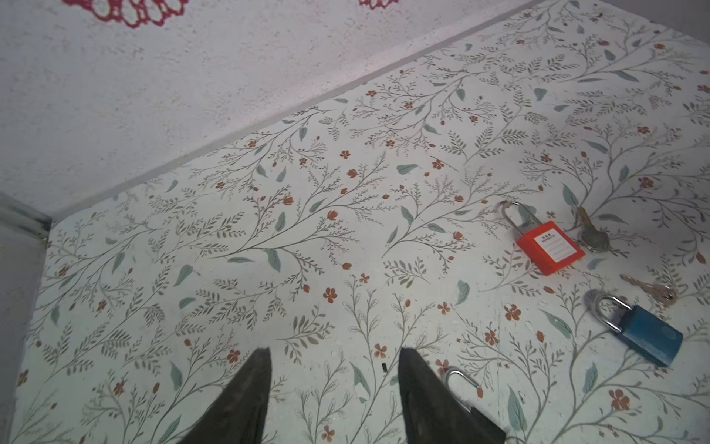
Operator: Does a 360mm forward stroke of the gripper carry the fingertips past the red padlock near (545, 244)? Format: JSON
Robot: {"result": true}
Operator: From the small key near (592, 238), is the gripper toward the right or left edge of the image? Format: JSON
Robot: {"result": "left"}
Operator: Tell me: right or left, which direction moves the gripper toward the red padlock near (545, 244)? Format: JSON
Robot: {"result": "right"}
